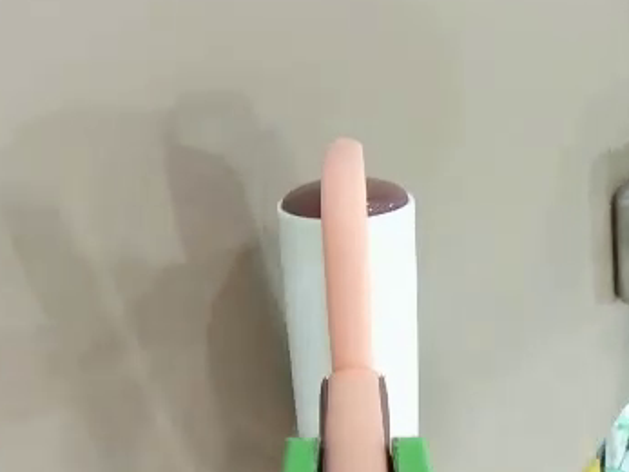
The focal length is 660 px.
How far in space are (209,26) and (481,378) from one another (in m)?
0.252

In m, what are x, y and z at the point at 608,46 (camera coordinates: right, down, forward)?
(0.263, -0.178, 0.543)

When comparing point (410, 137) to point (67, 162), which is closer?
point (67, 162)

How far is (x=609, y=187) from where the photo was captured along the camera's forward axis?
53.8cm

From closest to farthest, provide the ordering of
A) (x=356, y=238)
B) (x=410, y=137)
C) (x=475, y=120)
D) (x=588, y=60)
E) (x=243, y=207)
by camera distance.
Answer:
(x=356, y=238) < (x=243, y=207) < (x=410, y=137) < (x=475, y=120) < (x=588, y=60)

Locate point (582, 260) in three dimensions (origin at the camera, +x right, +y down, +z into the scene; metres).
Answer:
(0.209, 0.016, 0.485)

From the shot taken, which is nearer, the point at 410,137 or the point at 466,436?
the point at 410,137

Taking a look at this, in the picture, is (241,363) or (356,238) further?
(241,363)

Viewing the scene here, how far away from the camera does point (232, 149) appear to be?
233 mm

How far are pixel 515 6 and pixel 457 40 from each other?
3.43 inches

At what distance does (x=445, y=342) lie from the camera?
33.9 centimetres

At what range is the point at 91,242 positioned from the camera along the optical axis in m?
0.192

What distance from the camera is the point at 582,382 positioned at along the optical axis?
0.499 meters

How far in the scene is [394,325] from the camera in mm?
193

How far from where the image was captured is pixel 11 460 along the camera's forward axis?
171 millimetres

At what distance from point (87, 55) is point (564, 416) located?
1.420ft

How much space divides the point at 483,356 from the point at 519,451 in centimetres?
9.4

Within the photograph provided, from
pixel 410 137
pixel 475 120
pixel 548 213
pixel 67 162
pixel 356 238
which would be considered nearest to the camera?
pixel 356 238

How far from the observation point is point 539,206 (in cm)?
42.4

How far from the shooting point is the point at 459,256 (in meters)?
0.347

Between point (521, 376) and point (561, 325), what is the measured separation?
0.074 metres

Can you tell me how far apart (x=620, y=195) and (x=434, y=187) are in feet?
0.964

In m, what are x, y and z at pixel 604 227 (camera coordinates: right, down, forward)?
(0.248, -0.011, 0.527)
